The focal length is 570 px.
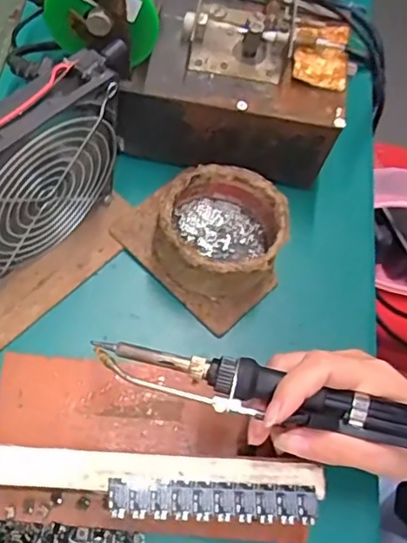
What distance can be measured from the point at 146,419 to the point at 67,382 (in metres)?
0.055

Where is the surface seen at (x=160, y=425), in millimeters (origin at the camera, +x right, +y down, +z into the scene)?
(-27, 94, 341)

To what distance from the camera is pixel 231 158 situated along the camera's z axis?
426mm

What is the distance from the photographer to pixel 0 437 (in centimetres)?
32.2

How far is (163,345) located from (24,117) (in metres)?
0.169

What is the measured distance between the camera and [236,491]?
299 millimetres

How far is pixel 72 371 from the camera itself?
1.149 ft

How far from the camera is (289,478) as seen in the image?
30.8 cm

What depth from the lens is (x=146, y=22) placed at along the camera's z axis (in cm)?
34.7

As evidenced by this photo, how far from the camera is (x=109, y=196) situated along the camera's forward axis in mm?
410

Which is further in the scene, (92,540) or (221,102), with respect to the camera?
(221,102)

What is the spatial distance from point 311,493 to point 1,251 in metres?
0.225

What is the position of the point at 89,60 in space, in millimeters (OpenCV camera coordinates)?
(-63, -113, 309)

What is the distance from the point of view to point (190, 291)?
1.274 ft

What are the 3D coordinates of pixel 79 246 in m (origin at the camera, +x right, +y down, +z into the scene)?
(-0.089, -0.017, 0.395)

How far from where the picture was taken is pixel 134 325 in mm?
377

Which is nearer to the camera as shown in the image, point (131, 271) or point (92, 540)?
point (92, 540)

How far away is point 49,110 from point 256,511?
0.236 m

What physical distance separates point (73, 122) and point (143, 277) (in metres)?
0.122

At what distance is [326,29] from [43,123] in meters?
0.224

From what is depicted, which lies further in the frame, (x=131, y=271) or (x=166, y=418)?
(x=131, y=271)

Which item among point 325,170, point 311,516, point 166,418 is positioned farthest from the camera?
point 325,170

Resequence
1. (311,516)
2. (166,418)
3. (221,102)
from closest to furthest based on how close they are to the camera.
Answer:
(311,516)
(166,418)
(221,102)
